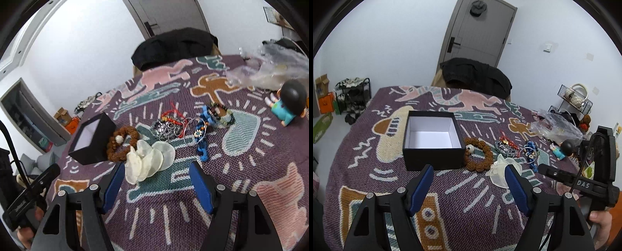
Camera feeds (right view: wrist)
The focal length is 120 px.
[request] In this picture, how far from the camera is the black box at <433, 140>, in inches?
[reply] 10.5 inches
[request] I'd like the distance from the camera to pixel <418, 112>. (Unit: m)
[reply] 0.251 meters
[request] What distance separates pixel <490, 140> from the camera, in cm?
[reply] 33.3 centimeters
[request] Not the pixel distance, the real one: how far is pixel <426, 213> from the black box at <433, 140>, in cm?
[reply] 16.3 centimeters
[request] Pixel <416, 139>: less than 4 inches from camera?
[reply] no
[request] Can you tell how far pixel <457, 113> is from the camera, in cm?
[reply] 39.8 centimeters
